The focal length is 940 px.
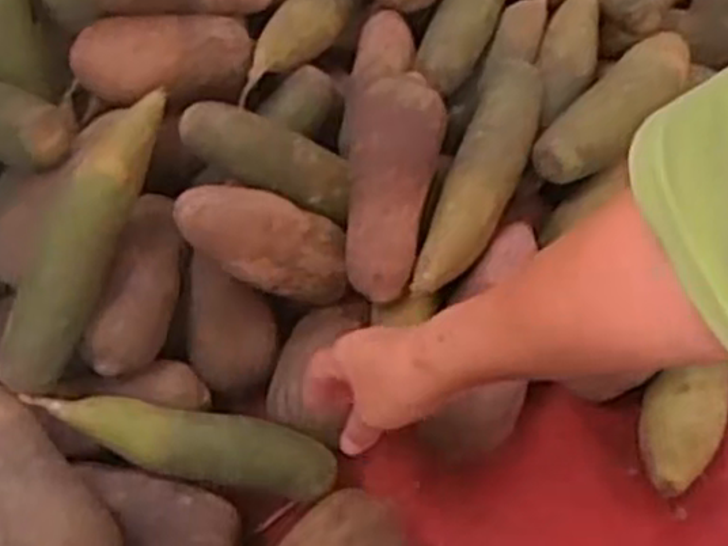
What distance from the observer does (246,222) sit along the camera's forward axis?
0.701m

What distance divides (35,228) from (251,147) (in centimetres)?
17.2

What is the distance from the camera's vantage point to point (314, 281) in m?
0.738

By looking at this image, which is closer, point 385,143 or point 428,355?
point 428,355

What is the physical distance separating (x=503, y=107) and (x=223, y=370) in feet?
1.014

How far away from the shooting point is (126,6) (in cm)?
76.6

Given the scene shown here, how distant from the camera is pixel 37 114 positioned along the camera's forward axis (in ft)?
2.206

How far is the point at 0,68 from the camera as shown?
759 mm

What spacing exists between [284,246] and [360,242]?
0.194 ft

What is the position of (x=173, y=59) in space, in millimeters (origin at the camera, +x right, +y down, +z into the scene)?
(-156, -175, 757)

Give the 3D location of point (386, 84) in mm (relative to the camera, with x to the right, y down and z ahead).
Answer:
(17, -147, 734)

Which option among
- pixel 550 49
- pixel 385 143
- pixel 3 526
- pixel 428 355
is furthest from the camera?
pixel 550 49

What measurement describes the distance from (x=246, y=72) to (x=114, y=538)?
39.4 cm

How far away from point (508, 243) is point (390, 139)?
0.131m

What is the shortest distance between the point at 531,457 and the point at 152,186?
14.99 inches

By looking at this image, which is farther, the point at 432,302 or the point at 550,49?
the point at 550,49

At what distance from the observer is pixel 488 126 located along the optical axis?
0.765 metres

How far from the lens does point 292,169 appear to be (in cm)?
73.1

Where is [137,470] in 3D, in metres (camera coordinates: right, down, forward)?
(-0.161, 0.140, 0.657)

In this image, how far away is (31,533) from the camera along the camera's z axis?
0.568 m

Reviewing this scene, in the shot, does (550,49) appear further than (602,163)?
Yes

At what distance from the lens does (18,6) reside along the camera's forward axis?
0.762 m

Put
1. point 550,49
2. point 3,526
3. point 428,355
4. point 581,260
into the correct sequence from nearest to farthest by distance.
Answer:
point 581,260 → point 428,355 → point 3,526 → point 550,49
